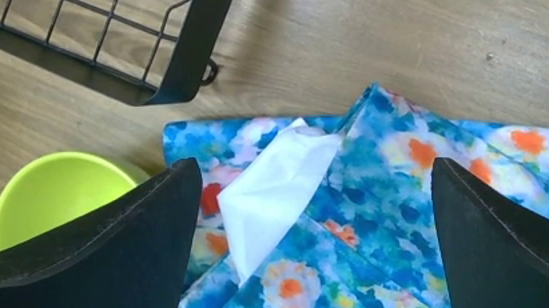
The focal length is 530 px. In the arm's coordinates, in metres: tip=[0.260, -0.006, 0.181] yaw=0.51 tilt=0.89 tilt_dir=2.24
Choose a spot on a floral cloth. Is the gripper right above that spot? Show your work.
Floral cloth: at (532, 192)
Where the gripper would land: (372, 138)
Error right in the picture ≈ 0.083 m
Error up in the picture ≈ -0.032 m
Picture right, in the arm's axes = (cos(yaw), sin(yaw)) = (cos(0.51), sin(0.51)) = (0.873, 0.488)
Picture up, in the arm's axes = (-sin(yaw), cos(yaw)) = (-0.488, 0.873)
Move = error right × picture right + error up × picture up = 0.083 × (0.873, 0.488) + (-0.032) × (-0.488, 0.873) = (0.088, 0.013) m
New position = tip + move = (0.260, -0.006) + (0.088, 0.013) = (0.348, 0.007) m
Length of the move = √(0.088² + 0.013²) = 0.089 m
Lined up (within 0.02 m)? 0.089 ≥ 0.02, so no
